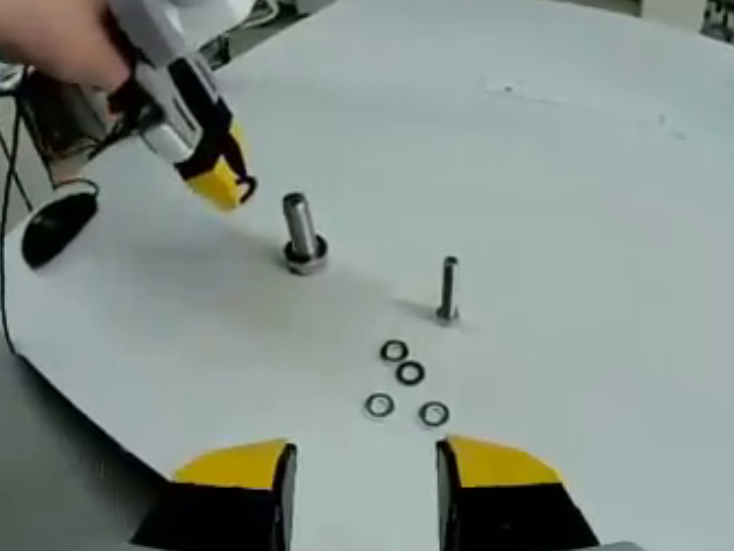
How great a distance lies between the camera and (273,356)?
1.062 ft

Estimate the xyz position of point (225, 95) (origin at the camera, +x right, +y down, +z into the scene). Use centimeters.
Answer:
(-21.4, -27.1, 64.2)

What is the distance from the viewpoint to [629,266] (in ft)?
1.146

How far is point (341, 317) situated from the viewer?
34.4 centimetres

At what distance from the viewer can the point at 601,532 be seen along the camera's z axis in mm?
217

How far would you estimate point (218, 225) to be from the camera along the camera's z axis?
1.410ft

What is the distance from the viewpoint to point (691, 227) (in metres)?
0.372

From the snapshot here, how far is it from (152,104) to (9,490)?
31.1cm

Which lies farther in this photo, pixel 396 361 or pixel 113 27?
pixel 396 361

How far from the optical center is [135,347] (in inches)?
13.22

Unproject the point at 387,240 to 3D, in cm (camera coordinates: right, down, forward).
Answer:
(1.8, -3.0, 39.5)

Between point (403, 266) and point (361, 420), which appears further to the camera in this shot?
point (403, 266)

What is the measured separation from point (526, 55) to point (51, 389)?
0.772 m

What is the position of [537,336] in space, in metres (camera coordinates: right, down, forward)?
(0.121, 0.045, 0.315)

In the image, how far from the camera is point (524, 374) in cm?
29.7

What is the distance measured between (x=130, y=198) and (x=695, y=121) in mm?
741

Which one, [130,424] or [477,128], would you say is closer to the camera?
[130,424]

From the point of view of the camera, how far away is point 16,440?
0.932ft

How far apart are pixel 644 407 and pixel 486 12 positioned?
863 millimetres

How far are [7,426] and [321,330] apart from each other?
28.7 centimetres

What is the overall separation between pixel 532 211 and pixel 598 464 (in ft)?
0.775

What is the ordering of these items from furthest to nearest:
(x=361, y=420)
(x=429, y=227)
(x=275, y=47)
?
(x=275, y=47) → (x=429, y=227) → (x=361, y=420)

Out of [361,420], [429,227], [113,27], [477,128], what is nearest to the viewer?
[113,27]
